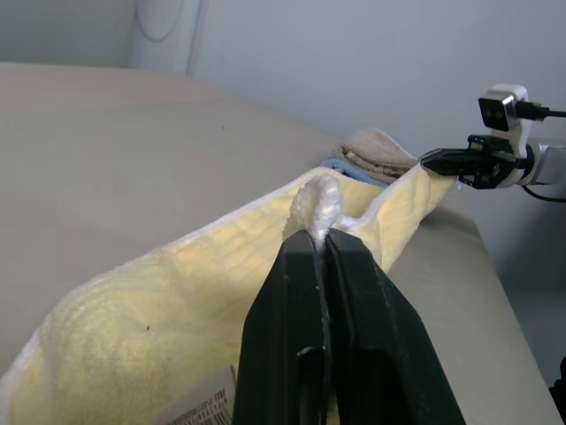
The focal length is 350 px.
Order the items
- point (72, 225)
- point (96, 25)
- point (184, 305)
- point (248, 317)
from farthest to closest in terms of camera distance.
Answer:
point (96, 25)
point (72, 225)
point (184, 305)
point (248, 317)

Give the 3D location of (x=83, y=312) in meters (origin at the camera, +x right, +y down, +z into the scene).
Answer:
(-0.092, 0.045, 0.157)

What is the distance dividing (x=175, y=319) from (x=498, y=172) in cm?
41.7

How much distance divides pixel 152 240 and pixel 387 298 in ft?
0.755

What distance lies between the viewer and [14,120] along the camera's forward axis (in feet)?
1.171

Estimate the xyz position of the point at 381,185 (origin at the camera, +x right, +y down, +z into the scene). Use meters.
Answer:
(0.144, -0.042, 0.518)

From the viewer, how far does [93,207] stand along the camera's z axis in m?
0.276

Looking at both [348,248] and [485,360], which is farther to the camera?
[485,360]

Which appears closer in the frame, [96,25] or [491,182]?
[491,182]

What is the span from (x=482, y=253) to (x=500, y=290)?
0.320 feet

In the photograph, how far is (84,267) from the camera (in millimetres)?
217

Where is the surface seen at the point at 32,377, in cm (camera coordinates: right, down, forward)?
(-10.0, 6.5, 13.6)

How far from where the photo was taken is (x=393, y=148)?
0.585 m

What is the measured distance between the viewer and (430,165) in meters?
0.412

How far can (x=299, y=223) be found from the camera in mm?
98

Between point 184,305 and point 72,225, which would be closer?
point 184,305

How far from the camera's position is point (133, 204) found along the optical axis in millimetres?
297

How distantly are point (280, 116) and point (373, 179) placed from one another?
0.374 metres

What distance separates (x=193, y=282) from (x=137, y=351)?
5.2cm

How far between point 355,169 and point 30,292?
0.434 meters

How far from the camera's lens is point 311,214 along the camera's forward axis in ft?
0.315

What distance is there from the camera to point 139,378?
139 millimetres

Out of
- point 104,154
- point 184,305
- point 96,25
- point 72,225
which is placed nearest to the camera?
point 184,305
